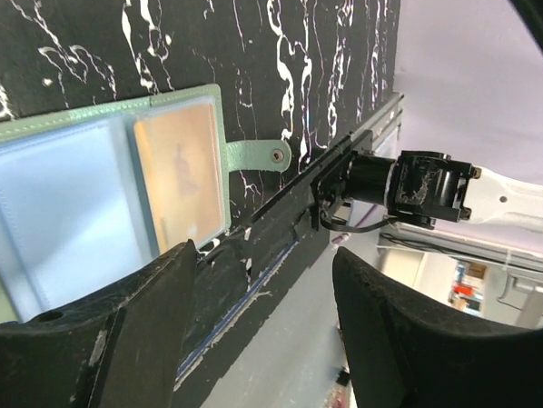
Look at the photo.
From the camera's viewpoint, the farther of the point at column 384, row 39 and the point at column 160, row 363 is the point at column 384, row 39.
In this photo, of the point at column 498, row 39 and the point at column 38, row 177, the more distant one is the point at column 498, row 39.
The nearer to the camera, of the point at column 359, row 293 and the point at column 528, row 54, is the point at column 359, row 293.
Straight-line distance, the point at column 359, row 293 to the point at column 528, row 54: 64.0 cm.
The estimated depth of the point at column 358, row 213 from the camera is 56.0 cm.
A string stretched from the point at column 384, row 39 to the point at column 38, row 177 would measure 52.4 cm.
